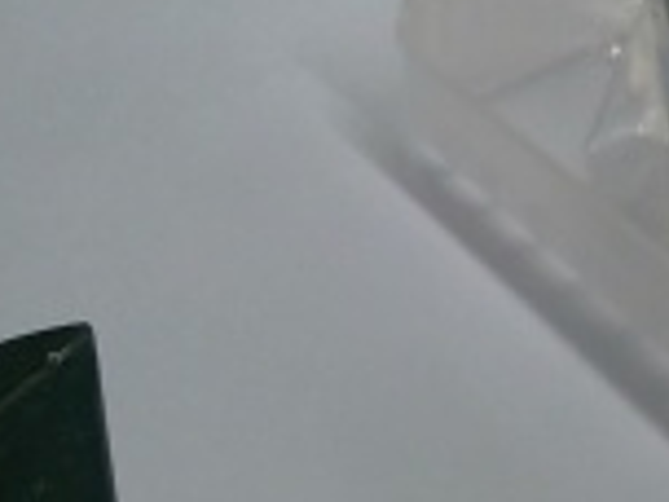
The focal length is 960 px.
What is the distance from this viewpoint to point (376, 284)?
336 millimetres

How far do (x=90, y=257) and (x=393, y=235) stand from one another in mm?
108

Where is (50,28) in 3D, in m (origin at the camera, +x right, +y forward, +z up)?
(-0.123, 0.457, 0.098)

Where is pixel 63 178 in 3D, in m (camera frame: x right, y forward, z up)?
(-0.101, 0.388, 0.027)

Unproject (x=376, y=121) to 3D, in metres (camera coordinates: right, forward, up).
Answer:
(0.019, 0.396, 0.052)

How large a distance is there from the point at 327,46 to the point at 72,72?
108 mm

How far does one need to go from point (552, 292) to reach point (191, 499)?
13.6 centimetres

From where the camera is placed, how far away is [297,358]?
1.043 feet

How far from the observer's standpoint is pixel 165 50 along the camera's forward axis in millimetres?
441

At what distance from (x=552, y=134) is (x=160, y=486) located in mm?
201

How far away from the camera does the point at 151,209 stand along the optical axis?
37.3cm

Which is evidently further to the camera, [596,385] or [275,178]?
[275,178]

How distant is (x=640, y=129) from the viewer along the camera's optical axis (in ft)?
1.229

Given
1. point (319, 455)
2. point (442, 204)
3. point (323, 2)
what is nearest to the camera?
point (319, 455)

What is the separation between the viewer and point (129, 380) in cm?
31.9

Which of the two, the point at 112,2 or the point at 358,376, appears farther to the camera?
the point at 112,2

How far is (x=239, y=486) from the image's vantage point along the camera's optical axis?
0.288 metres

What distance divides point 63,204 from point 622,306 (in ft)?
0.690

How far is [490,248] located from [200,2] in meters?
0.204

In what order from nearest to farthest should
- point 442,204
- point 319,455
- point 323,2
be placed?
point 319,455, point 442,204, point 323,2

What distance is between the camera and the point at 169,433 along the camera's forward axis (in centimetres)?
30.3

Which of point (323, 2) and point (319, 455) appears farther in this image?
point (323, 2)

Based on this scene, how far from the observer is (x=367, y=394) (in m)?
0.305
